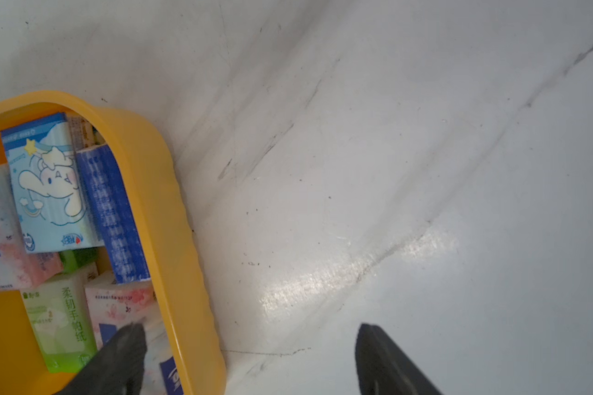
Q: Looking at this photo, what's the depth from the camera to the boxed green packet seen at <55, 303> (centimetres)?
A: approx. 22.6 cm
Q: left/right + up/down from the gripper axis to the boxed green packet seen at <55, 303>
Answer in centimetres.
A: left 14.4 cm; down 9.6 cm
